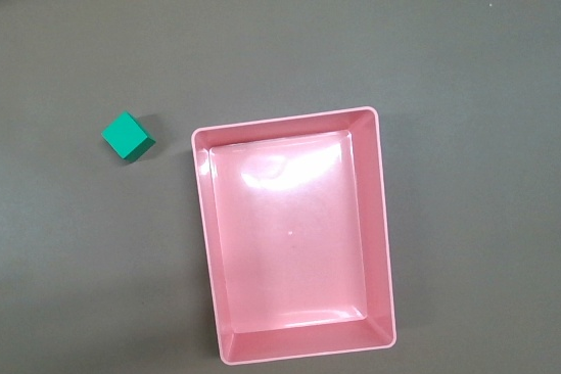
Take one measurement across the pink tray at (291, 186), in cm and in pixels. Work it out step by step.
Actual size ~ 32.5 cm
Edges: (283, 118), (311, 355)
Size in the image = sqrt((311 - 283)**2 + (355 - 118)**2) = 239 px
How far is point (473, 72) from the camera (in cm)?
57.8
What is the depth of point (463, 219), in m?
0.606
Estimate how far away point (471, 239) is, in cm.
60.9
